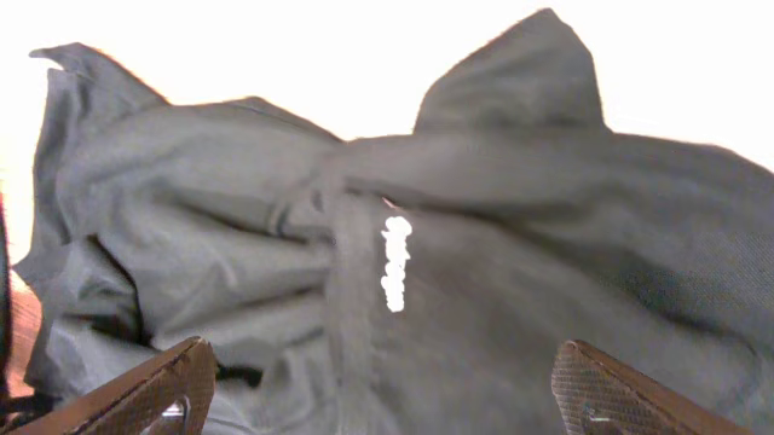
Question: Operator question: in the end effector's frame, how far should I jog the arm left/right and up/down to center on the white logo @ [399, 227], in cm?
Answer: 0.9 to the right / 3.1 down

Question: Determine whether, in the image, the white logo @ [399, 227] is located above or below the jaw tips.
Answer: above

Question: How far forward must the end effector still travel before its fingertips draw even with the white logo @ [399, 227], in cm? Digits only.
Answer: 13.6

